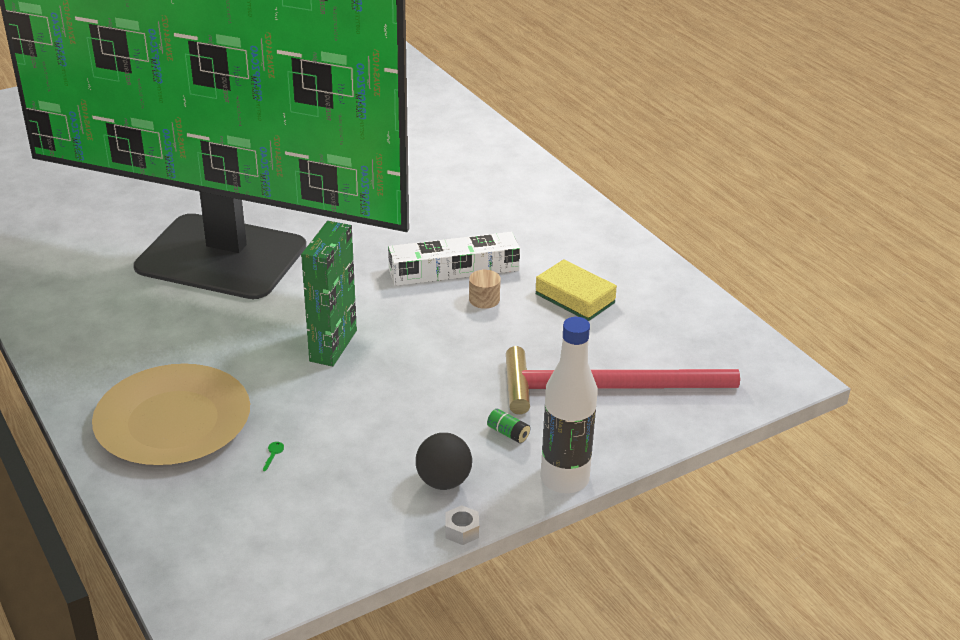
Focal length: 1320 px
Seen from the camera, the box near x=453, y=258 lies at a depth of 1.92 m.
Seen from the camera, the ball near x=443, y=461 lies at a depth of 1.54 m.
Pixel x=898, y=37 sits 4.23 m from the camera.
Judging by eye, pixel x=126, y=58 is 1.82 m from the camera.
Looking through the camera, the sponge near x=575, y=289 is about 1.87 m away.
From where the picture was taken, the cylinder near x=484, y=289 is about 1.87 m away.
The camera's distance to pixel x=237, y=211 comes out to 1.94 m.
A straight line from the box near x=453, y=258 to the sponge near x=575, y=289 would be 0.19 m long.
